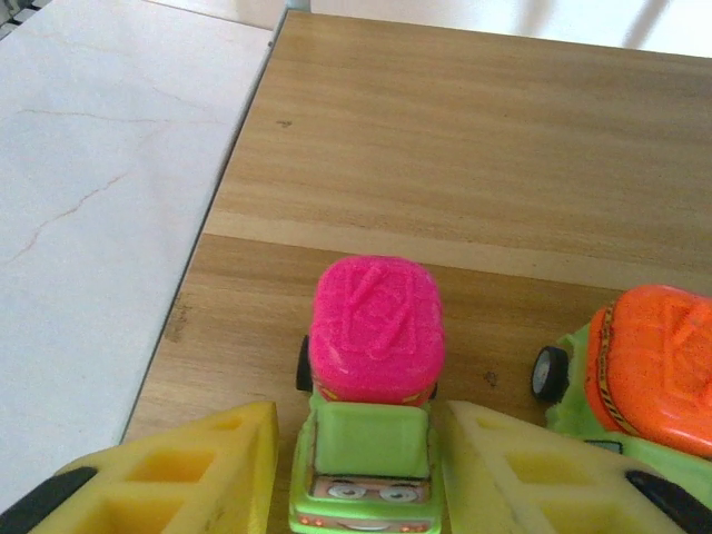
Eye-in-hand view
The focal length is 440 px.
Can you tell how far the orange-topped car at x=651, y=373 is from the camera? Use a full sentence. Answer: Measured from the camera, the orange-topped car at x=651, y=373 is 7.4 cm away.
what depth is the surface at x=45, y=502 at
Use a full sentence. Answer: In this image, the depth of the surface at x=45, y=502 is roughly 5.6 cm.
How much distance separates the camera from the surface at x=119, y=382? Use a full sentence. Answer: Looking through the camera, the surface at x=119, y=382 is about 26.3 cm away.
